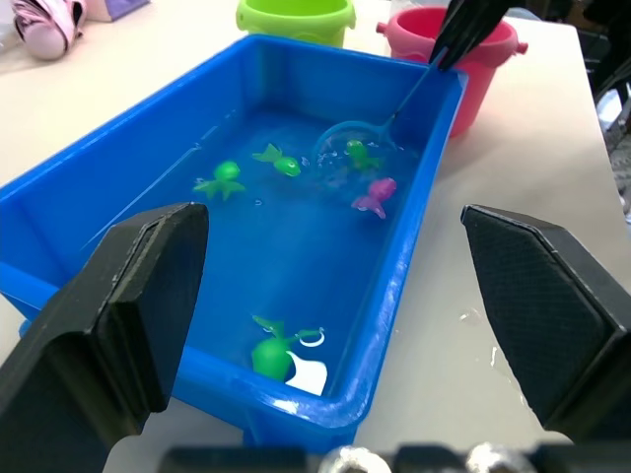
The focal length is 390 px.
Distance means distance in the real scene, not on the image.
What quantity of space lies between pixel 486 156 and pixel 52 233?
34.0cm

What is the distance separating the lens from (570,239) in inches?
2.76

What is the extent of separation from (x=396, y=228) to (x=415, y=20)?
0.907 feet

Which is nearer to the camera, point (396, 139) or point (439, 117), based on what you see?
point (439, 117)

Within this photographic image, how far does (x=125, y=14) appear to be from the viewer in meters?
0.62

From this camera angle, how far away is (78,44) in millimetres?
529

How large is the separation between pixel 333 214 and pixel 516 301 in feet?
0.64

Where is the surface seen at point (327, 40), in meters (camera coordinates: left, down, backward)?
(-0.012, -0.171, -0.337)

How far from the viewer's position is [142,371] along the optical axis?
64mm

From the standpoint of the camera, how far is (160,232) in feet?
0.23

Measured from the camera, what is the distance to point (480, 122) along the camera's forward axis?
396 mm

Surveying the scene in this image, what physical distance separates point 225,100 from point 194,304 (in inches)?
10.27

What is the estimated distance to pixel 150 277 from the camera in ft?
0.20

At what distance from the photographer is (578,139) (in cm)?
38.9

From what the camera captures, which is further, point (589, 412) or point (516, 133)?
point (516, 133)

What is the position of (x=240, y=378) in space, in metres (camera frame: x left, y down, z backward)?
(0.023, 0.045, -0.122)

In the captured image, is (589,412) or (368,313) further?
(368,313)

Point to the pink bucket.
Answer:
(473, 58)
